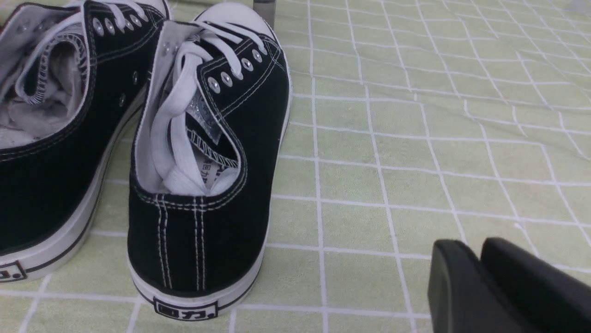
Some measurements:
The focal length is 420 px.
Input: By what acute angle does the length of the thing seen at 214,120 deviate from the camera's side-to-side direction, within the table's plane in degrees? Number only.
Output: 89
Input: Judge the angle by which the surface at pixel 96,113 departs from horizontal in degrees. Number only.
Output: 88
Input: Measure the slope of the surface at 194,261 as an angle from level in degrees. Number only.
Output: 85
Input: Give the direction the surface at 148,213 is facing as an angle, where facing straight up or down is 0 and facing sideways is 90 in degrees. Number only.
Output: 77
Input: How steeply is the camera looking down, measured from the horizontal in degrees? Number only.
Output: 43
